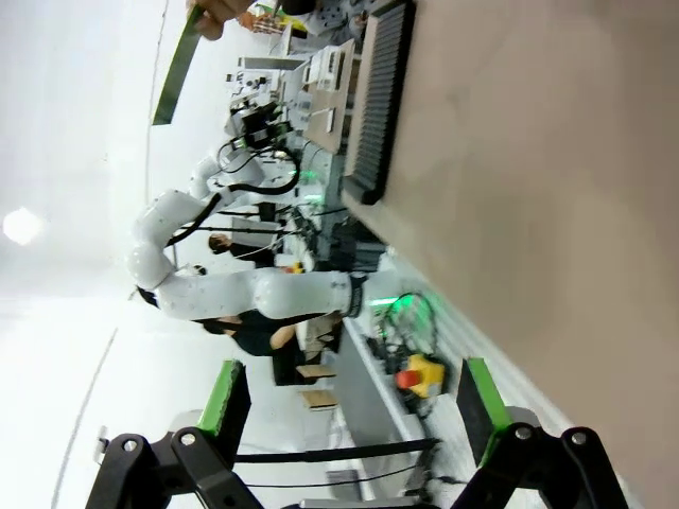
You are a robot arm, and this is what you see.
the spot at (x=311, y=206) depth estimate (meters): 2.08
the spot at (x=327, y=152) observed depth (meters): 2.05
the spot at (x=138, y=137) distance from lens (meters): 4.14
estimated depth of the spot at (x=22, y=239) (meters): 2.73
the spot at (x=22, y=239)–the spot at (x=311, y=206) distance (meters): 2.95
